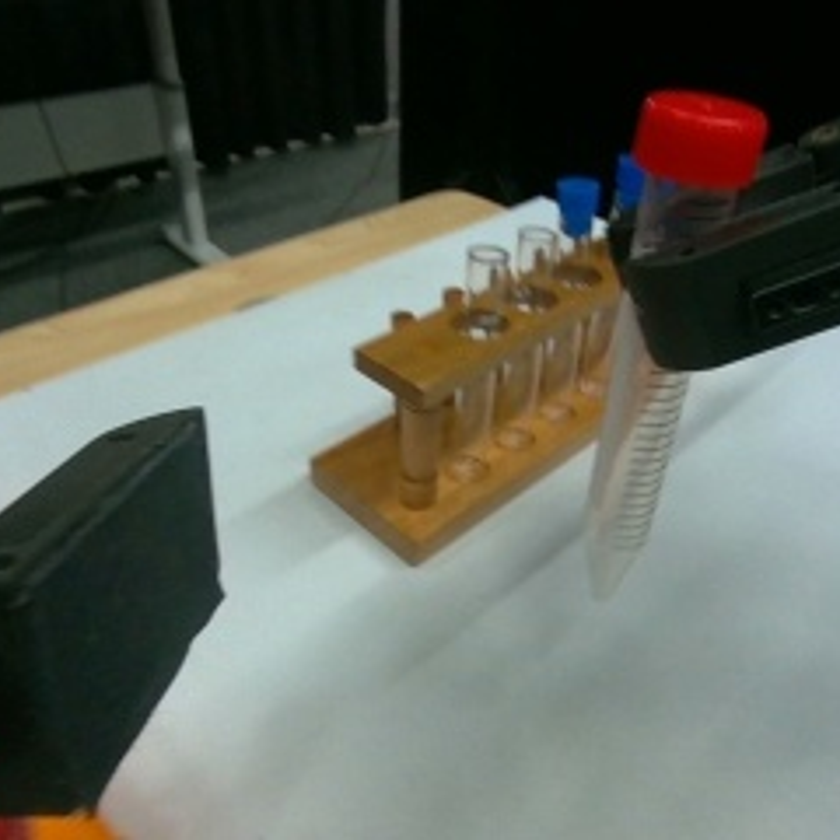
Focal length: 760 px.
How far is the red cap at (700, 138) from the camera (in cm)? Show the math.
Real size ≈ 2.0 cm
Edge pixels: (638, 123), (757, 153)
Size in the image = √((757 − 638)² + (153 − 123)²) = 123 px
Depth = focal length × real size ÷ size in the image = 760 × 2.0 ÷ 123 = 12.4 cm
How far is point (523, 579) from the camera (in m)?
0.30
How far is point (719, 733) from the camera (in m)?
0.25
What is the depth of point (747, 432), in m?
0.38
